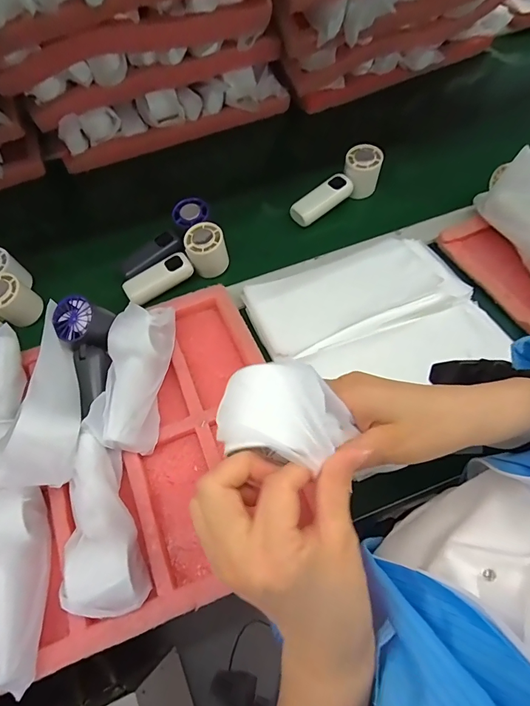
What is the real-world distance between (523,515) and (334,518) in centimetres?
14.4

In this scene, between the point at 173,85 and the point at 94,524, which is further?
the point at 173,85

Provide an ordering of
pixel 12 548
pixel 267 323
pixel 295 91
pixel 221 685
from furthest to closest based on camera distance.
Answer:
pixel 295 91 > pixel 267 323 > pixel 12 548 > pixel 221 685

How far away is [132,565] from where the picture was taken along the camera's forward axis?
1.028 ft

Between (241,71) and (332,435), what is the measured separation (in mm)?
676

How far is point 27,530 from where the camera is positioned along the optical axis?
32.0cm

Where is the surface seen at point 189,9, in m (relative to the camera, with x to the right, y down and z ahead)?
(-0.115, -0.485, 0.571)

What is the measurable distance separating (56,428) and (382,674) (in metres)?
0.32

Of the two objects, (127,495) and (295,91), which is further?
(295,91)

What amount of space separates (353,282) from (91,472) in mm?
392

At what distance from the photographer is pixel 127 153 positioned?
680 mm

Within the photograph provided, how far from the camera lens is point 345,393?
0.26 m

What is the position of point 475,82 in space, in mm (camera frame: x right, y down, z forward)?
(463, -603, 967)

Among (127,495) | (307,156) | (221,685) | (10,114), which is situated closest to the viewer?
(221,685)

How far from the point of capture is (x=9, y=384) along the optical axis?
0.39 meters

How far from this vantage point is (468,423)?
247 millimetres

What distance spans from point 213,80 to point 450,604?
30.06 inches

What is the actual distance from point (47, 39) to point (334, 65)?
0.46 metres

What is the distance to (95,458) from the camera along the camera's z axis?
34.5 centimetres

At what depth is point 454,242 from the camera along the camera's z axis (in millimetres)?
577

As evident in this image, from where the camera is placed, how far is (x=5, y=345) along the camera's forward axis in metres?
0.40

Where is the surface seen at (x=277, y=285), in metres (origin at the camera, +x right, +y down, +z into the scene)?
(0.012, -0.087, 0.530)

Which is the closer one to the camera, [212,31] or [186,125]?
[212,31]
